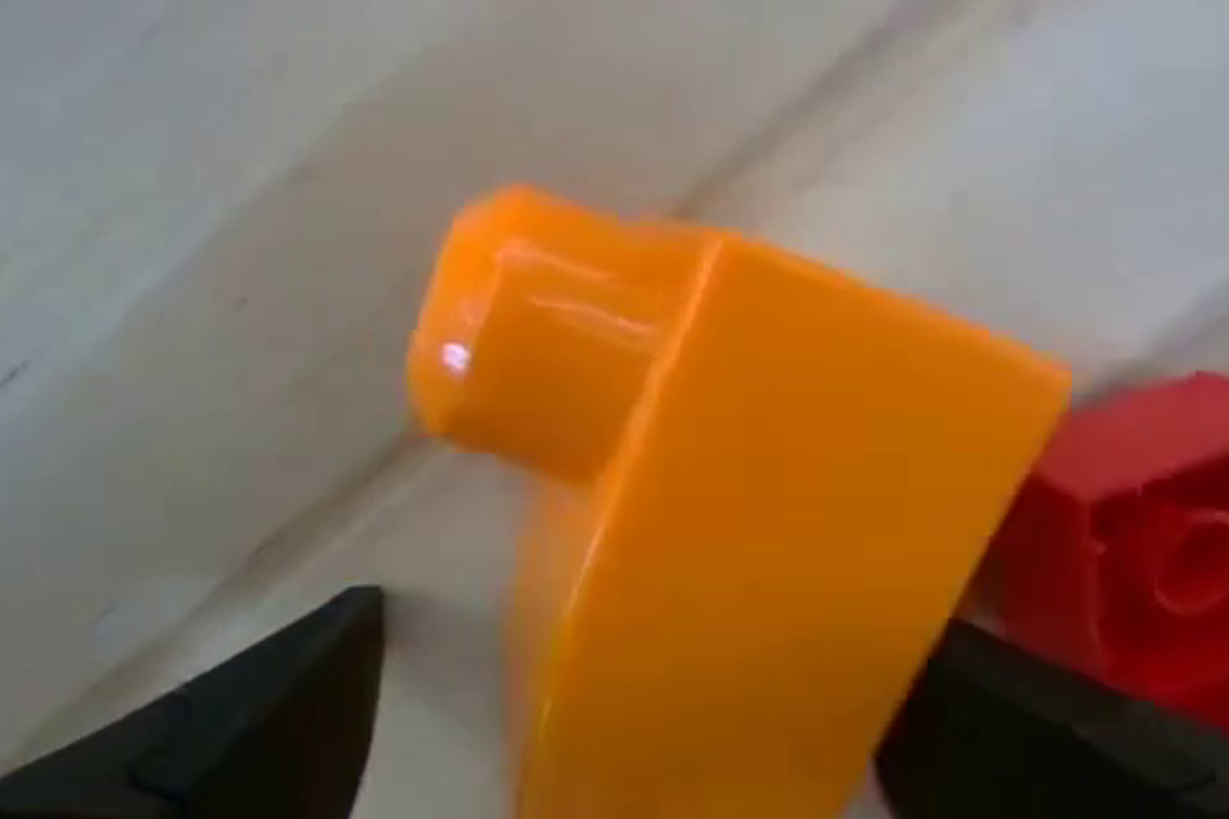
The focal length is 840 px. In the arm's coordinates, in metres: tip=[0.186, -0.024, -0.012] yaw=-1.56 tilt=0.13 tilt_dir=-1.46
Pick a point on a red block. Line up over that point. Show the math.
Red block: at (1181, 557)
Spot straight below the gripper: (620, 617)
Gap right in the image ≈ 0.063 m
Gap up in the image ≈ 0.012 m
Image right, in the arm's axes = (cos(yaw), sin(yaw)) = (cos(-1.56), sin(-1.56)) = (0.011, -1.000)
Image up, in the arm's axes = (-sin(yaw), cos(yaw)) = (1.000, 0.011)
Move = gap right × image right + gap up × image up = 0.063 × (0.011, -1.000) + 0.012 × (1.000, 0.011) = (0.013, -0.063) m
New position = tip + move = (0.186, -0.024) + (0.013, -0.063) = (0.199, -0.087) m
Distance to move = √(0.013² + (-0.063)²) = 0.064 m
Lined up already (within 0.02 m)? 0.064 ≥ 0.02, so no
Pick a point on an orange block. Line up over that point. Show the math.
Orange block: at (745, 516)
Spot straight below the gripper: (620, 617)
Gap right in the image ≈ 0.004 m
Gap up in the image ≈ 0.026 m
Image right, in the arm's axes = (cos(yaw), sin(yaw)) = (cos(-1.56), sin(-1.56)) = (0.011, -1.000)
Image up, in the arm's axes = (-sin(yaw), cos(yaw)) = (1.000, 0.011)
Move = gap right × image right + gap up × image up = 0.004 × (0.011, -1.000) + 0.026 × (1.000, 0.011) = (0.026, -0.004) m
New position = tip + move = (0.186, -0.024) + (0.026, -0.004) = (0.212, -0.028) m
Distance to move = √(0.026² + (-0.004)²) = 0.026 m
Lined up already (within 0.02 m)? 0.026 ≥ 0.02, so no
